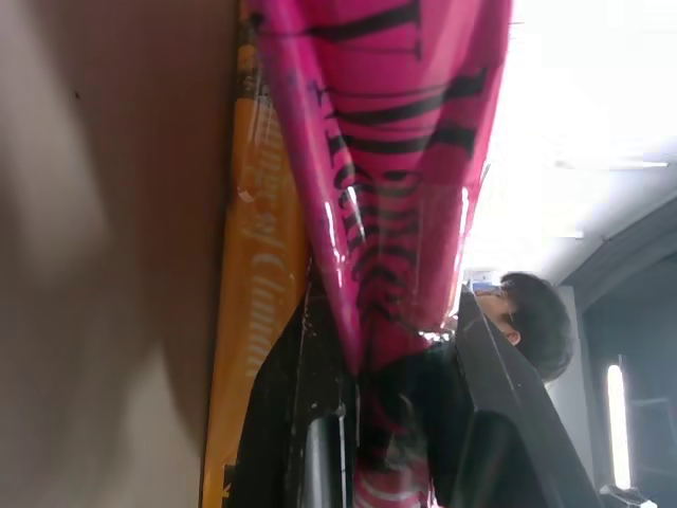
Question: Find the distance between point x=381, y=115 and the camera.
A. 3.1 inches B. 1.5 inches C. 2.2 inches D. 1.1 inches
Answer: C

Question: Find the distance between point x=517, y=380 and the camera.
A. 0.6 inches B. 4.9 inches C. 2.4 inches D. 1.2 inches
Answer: C

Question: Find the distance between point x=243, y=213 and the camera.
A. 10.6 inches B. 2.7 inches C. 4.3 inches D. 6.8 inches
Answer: C

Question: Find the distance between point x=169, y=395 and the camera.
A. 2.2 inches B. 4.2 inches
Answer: B

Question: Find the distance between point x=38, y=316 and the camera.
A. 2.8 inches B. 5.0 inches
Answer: A

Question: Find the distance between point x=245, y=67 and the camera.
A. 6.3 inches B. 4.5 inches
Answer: B

